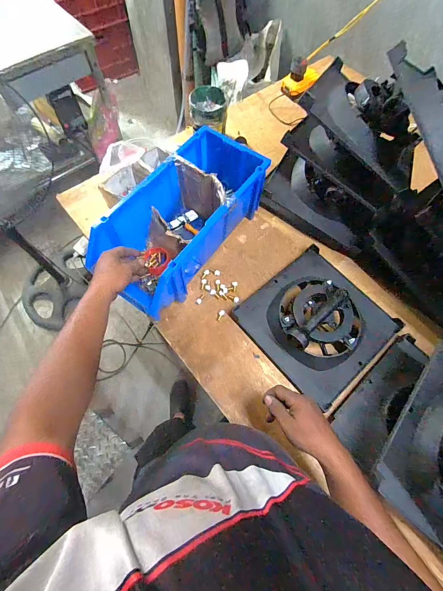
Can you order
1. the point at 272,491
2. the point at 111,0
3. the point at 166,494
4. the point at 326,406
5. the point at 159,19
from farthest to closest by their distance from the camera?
the point at 111,0 > the point at 159,19 > the point at 326,406 > the point at 272,491 > the point at 166,494

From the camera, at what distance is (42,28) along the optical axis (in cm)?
140.8

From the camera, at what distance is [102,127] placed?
5.274 ft

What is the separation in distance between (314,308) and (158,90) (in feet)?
6.83

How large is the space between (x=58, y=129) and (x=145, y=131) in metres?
0.65

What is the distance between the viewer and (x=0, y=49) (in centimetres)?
147.4

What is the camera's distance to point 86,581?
0.547 ft

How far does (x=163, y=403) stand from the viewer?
1349 mm

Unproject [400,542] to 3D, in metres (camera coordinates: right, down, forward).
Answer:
(0.238, 0.328, 0.367)

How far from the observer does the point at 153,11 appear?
1555 mm

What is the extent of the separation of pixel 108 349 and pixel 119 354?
58 mm

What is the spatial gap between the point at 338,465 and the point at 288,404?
10.4cm

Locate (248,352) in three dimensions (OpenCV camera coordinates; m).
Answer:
(0.063, 0.133, 0.648)

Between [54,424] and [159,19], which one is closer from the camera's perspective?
[54,424]

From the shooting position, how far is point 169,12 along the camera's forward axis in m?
1.51

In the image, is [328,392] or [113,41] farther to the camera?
[113,41]

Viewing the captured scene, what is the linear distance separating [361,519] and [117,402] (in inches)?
47.90

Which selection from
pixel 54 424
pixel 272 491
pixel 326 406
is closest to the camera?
pixel 272 491

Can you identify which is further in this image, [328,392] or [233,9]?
[233,9]

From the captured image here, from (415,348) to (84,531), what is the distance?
71.5 cm

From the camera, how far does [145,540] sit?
19.2 cm

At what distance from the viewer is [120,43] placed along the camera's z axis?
205.0 centimetres

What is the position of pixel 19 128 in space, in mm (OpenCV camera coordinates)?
(-1146, -946, 1566)
